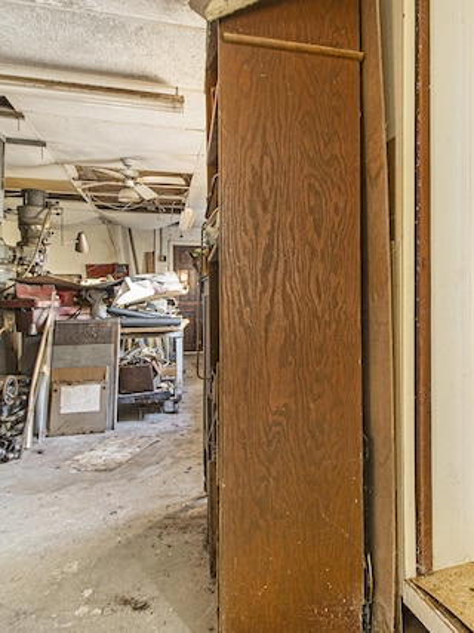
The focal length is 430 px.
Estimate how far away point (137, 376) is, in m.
4.12
